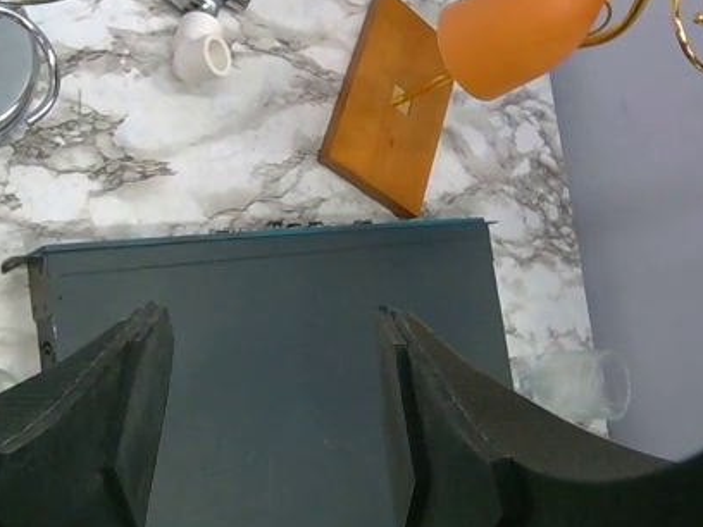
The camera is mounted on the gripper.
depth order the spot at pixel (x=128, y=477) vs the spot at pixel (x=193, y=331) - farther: spot at pixel (x=193, y=331)
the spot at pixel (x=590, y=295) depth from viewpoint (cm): 91
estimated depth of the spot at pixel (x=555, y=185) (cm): 88
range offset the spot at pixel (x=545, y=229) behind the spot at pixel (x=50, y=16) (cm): 36
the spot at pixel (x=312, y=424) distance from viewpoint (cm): 54
